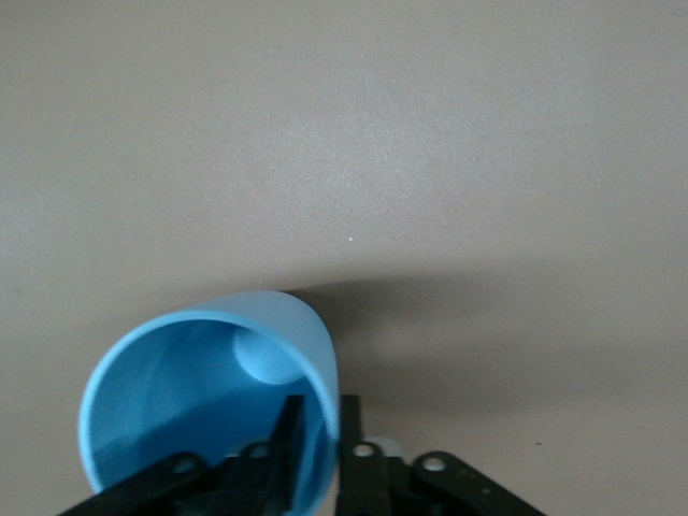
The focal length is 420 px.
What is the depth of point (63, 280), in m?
0.216
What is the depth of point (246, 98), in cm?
20.3
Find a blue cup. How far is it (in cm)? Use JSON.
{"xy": [199, 381], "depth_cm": 18.7}
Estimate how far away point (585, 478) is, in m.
0.226
